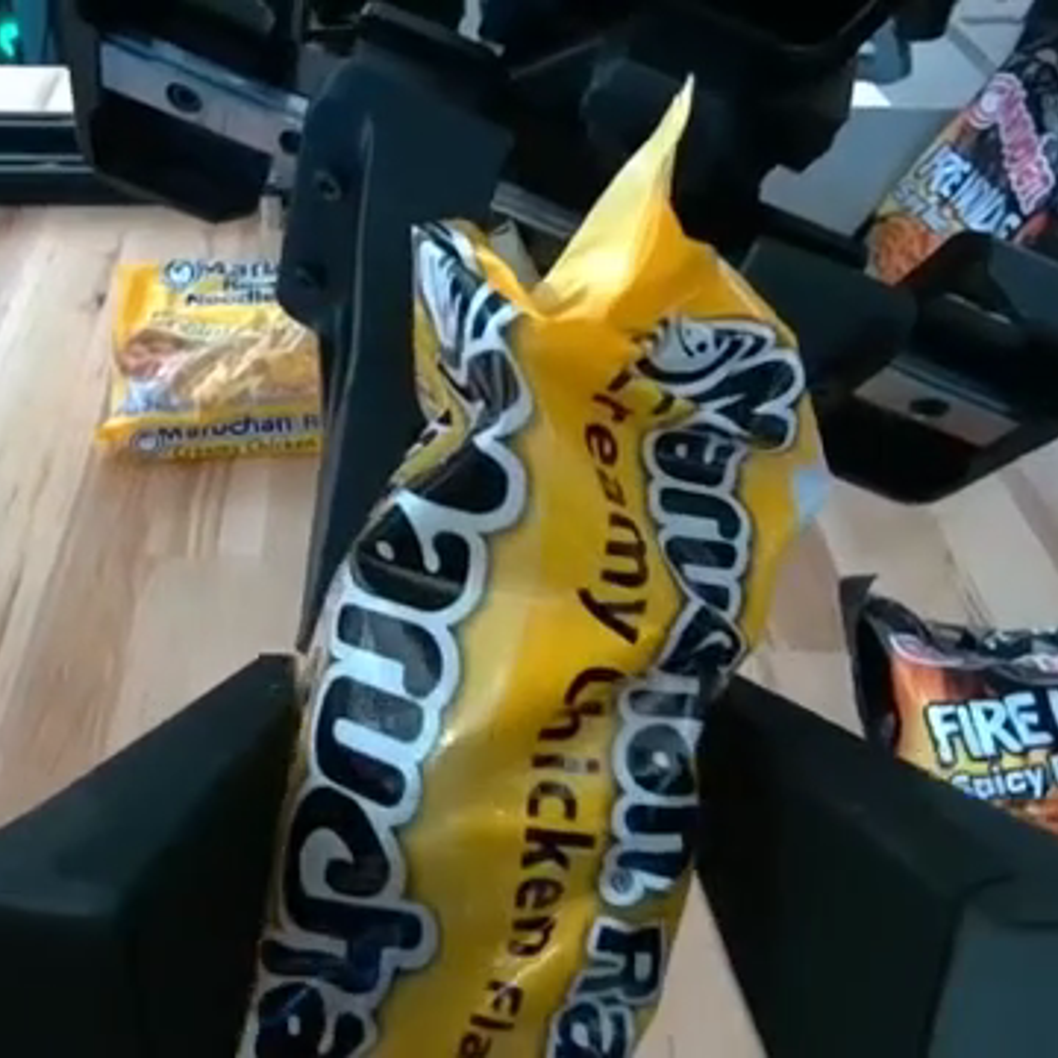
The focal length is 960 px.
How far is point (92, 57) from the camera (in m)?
0.158
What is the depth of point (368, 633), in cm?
8.1
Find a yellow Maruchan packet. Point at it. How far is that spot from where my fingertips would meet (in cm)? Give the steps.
Where the fingertips would meet: at (494, 703), depth ≈ 11.0 cm
Yellow Maruchan packet: at (539, 627), depth ≈ 7.9 cm
Forward = object depth - fingertip depth = 7.9 - 11.0 = -3.1 cm
Right of the fingertips ≈ 0.1 cm
Down from the fingertips ≈ -1.2 cm
Straight-line distance = sqrt(forward^2 + right^2 + down^2) = sqrt((-3.1)^2 + 0.1^2 + (-1.2)^2) = 3.3 cm
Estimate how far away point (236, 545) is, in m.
0.367
